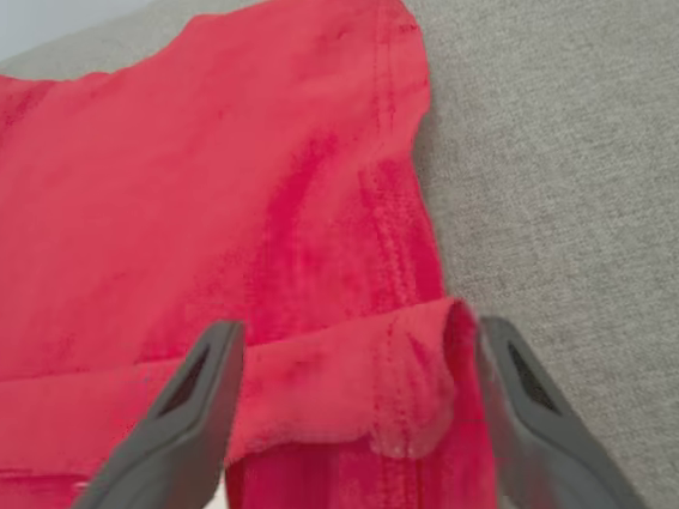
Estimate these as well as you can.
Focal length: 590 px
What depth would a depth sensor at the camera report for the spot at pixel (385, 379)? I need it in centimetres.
12
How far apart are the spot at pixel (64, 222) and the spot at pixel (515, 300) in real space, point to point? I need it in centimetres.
15
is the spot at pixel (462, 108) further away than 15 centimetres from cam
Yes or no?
Yes
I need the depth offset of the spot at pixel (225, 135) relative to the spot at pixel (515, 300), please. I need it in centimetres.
6
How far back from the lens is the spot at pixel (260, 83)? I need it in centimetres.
21
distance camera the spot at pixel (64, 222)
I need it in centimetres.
21
